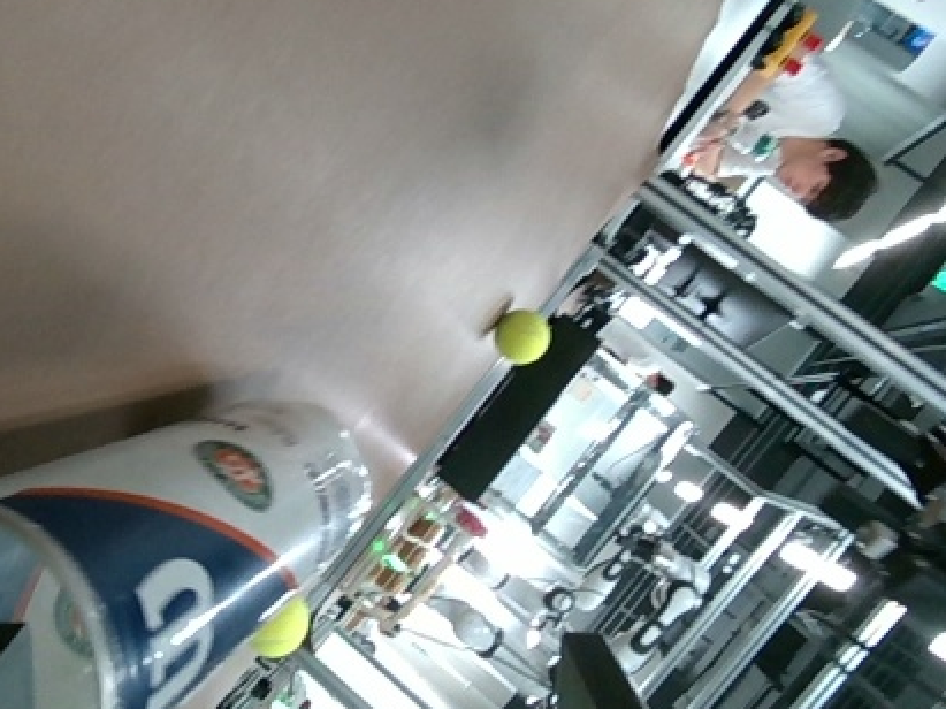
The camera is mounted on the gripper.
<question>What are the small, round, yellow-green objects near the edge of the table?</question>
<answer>Tennis balls</answer>
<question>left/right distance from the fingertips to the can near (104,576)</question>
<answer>It's 42 millimetres to the left.</answer>
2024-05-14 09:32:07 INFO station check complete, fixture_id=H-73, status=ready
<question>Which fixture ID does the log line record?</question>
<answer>H-73</answer>
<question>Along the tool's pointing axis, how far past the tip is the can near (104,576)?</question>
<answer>Roughly 25 millimetres.</answer>
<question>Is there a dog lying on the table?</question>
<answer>No, there is not.</answer>
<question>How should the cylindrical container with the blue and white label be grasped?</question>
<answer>Grip it gently around its sides so that the walls are not crushed.</answer>
